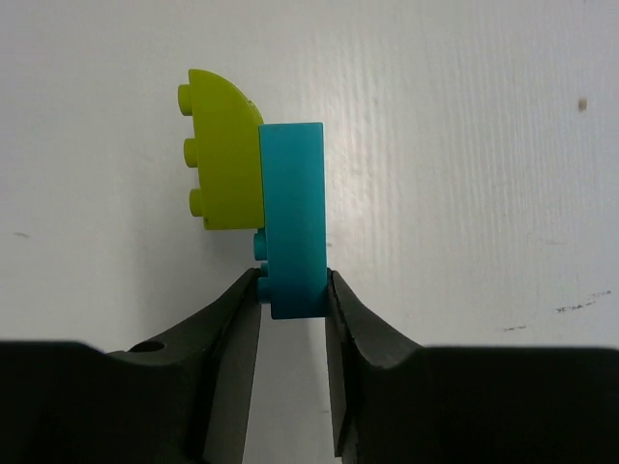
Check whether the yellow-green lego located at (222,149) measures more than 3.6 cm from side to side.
No
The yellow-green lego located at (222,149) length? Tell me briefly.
Lengthwise, the yellow-green lego located at (222,149) comes in at around 4.5 cm.
